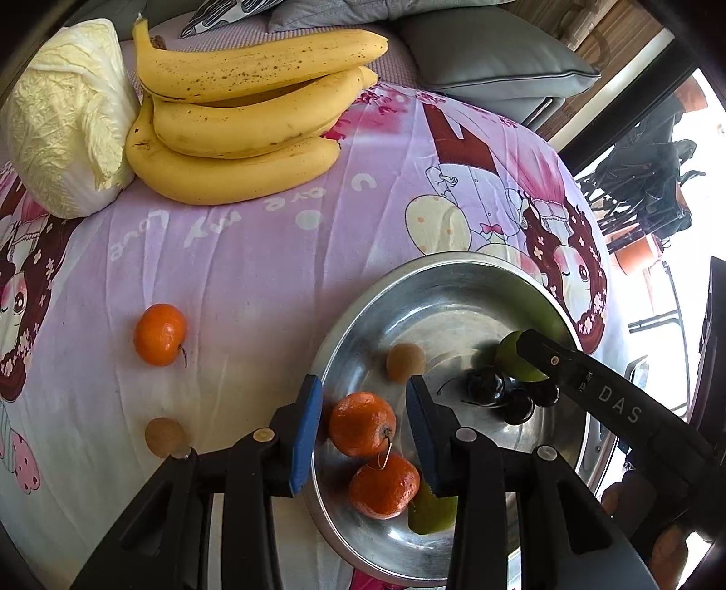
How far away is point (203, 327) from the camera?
149 mm

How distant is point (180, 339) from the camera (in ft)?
0.44

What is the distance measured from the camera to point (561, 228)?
0.25 m

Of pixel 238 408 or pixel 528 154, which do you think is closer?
pixel 238 408

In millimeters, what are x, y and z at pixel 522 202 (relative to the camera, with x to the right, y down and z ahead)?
(173, -118, 248)

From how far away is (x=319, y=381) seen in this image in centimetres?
11.4

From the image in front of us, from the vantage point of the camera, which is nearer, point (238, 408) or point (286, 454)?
point (286, 454)

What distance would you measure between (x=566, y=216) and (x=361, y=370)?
12.38 inches

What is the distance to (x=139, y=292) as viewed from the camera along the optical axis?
0.14m

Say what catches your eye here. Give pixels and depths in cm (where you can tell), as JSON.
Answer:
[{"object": "cabbage", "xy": [64, 117]}, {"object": "tangerine", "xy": [360, 424], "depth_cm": 13.0}, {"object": "pink printed cloth", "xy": [253, 271], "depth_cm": 16.4}]

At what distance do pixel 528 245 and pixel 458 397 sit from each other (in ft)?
0.53

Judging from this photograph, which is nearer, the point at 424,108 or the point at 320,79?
the point at 320,79

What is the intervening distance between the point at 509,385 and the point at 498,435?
0.04 metres

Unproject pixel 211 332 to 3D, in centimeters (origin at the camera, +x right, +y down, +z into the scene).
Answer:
(-9.0, 1.2, 14.9)

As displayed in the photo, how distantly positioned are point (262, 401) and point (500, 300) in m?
0.18

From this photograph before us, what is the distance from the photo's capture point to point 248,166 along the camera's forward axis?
16.0 cm

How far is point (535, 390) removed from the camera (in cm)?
18.0

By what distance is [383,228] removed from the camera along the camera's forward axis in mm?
189
